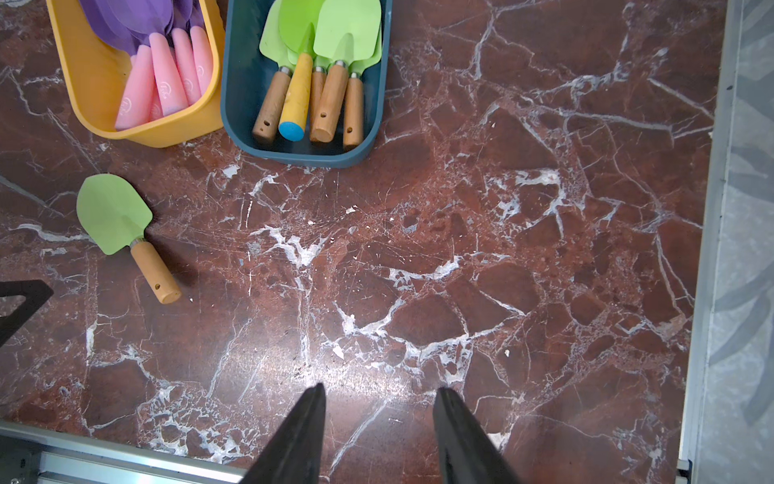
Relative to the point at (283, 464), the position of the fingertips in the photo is higher.
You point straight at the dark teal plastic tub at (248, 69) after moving 150 mm to the left and 115 mm up.
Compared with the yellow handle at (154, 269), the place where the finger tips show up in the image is lower.
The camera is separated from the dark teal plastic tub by 309 mm.
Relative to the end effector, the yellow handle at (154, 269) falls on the left.
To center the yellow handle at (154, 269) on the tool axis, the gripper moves 261 mm to the left and 78 mm down.
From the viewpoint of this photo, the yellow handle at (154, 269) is 315 mm away.
